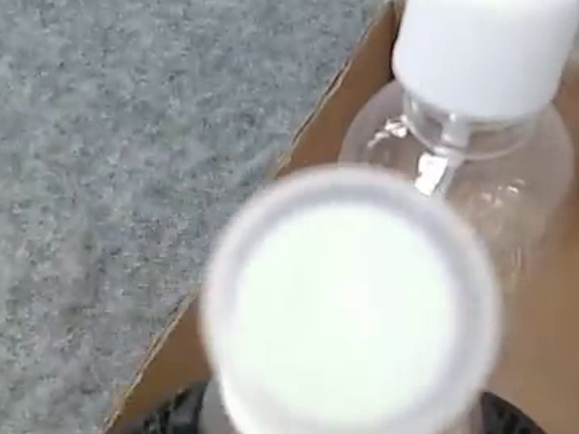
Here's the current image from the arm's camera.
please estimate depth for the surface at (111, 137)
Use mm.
Looking through the camera, the surface at (111, 137) is about 278 millimeters away.
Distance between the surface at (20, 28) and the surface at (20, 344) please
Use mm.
Taking depth into account, the surface at (20, 28) and the surface at (20, 344) are 149 millimeters apart.
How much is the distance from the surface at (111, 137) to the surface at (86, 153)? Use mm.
The 3D distance between the surface at (111, 137) and the surface at (86, 153) comes to 11 millimeters.
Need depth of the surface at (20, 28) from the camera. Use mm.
The surface at (20, 28) has a depth from the camera of 316 millimeters.
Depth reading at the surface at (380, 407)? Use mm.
Along the camera's viewing axis, the surface at (380, 407) is 84 millimeters out.
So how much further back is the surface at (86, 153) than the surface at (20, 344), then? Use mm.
The difference in camera distance, the surface at (86, 153) minus the surface at (20, 344), is 45 millimeters.
